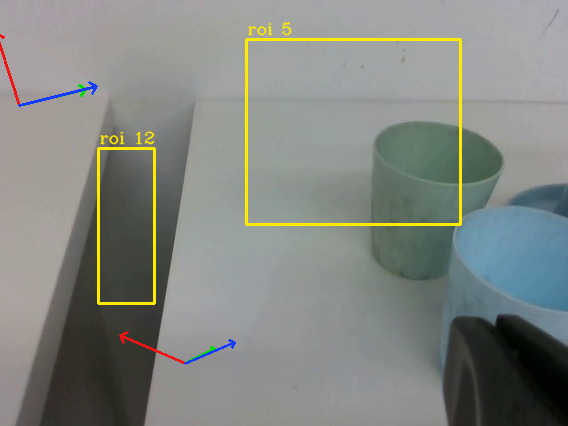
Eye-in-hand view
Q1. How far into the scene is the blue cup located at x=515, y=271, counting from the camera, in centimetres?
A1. 31.0

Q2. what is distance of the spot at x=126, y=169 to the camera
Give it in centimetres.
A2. 67.3

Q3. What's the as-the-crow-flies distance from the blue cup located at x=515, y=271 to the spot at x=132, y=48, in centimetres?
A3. 45.4

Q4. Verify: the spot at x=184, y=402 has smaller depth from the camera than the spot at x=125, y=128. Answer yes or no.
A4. yes

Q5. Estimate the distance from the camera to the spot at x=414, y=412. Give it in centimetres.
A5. 28.8

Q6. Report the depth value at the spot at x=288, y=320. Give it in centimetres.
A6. 34.0

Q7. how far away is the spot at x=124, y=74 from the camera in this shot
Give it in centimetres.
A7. 59.9

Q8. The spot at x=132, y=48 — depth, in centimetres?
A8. 58.1

